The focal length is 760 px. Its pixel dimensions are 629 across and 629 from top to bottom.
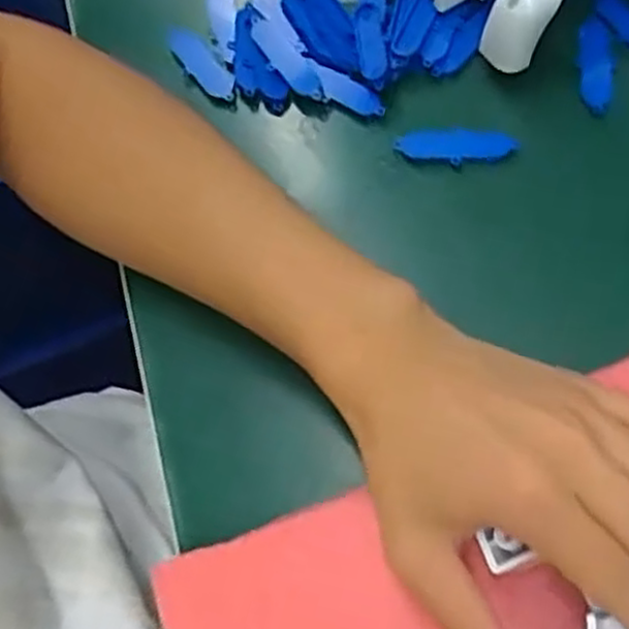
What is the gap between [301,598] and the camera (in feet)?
0.981

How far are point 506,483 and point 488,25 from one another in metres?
0.228

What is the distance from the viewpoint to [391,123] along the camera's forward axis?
0.379 metres

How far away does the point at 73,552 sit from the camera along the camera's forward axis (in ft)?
1.218

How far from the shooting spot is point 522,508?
0.774 feet

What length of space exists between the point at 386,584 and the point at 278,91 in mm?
244

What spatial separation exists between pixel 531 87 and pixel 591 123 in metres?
0.035

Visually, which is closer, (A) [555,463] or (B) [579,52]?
(A) [555,463]

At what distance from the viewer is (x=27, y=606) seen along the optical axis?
351 millimetres

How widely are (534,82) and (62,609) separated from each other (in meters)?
0.335

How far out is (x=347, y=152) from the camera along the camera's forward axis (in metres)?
0.396

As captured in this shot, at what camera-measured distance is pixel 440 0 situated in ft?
1.294

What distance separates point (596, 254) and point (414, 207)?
3.77 inches

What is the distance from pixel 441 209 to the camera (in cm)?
38.6

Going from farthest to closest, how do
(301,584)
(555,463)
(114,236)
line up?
(114,236)
(301,584)
(555,463)

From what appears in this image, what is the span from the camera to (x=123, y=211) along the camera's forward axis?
1.101 ft

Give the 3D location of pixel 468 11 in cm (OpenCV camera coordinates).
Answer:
(8.1, -15.6, 38.5)

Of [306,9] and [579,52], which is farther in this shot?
[306,9]

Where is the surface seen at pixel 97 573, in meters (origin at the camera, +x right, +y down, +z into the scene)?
(-0.099, 0.121, 0.375)

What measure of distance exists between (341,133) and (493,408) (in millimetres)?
192

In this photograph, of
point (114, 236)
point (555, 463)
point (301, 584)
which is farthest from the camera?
point (114, 236)

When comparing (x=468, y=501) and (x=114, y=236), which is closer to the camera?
(x=468, y=501)

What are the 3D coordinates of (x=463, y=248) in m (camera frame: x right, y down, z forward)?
(0.080, -0.035, 0.394)
